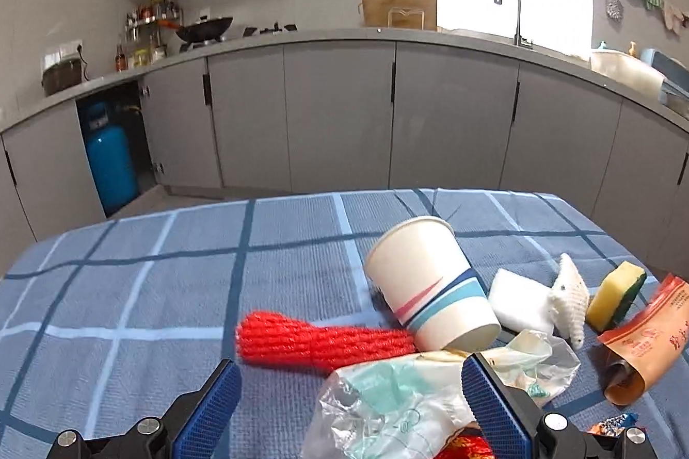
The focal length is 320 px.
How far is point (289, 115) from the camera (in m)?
1.138
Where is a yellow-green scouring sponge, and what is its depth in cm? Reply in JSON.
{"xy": [615, 298], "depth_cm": 18.9}
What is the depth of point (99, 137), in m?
1.121
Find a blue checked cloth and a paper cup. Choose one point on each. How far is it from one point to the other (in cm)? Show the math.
Blue checked cloth: at (146, 298), depth ≈ 24.5 cm
Paper cup: at (430, 283), depth ≈ 18.8 cm
Gap across the image ≈ 23.2 cm
Depth gap = 24.5 - 18.8 = 5.7 cm
Distance = √(gap across the image² + depth gap²) = √(23.2² + 5.7²) = 23.9 cm
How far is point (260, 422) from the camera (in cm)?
16.8
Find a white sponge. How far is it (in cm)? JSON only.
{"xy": [517, 304], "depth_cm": 20.7}
